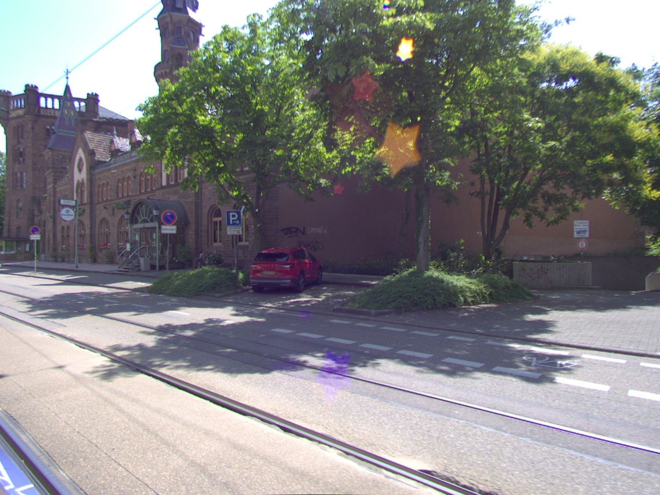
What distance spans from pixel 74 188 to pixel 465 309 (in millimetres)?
40466

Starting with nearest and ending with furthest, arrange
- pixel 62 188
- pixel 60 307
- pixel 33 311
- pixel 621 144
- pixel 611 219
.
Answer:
pixel 33 311 → pixel 60 307 → pixel 621 144 → pixel 611 219 → pixel 62 188

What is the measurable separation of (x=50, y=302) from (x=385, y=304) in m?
10.3

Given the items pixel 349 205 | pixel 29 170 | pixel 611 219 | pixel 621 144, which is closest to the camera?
pixel 621 144

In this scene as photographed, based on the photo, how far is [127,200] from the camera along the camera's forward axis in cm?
3172

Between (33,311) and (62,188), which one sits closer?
(33,311)

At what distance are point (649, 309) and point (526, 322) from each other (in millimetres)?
3673

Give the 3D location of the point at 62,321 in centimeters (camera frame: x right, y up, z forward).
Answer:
(-595, -160, 900)

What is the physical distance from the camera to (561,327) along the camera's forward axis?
7975mm

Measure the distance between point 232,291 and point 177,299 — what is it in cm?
186

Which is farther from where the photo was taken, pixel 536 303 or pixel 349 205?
pixel 349 205

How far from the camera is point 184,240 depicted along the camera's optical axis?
26577 mm

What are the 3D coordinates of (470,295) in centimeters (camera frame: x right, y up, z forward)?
(372, -124, 1101)

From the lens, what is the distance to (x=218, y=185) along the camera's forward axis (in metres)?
20.2

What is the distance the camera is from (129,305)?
11.5 metres

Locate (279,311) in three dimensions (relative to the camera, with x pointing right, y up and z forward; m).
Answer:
(-1.36, -1.67, 11.07)

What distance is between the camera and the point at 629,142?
14.1m

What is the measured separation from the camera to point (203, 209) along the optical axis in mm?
25194

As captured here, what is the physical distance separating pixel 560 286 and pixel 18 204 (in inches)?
2631

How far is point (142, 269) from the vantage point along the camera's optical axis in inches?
938

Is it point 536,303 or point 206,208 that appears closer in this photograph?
point 536,303

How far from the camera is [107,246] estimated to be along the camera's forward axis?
34578 mm

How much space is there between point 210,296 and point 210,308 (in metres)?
2.56
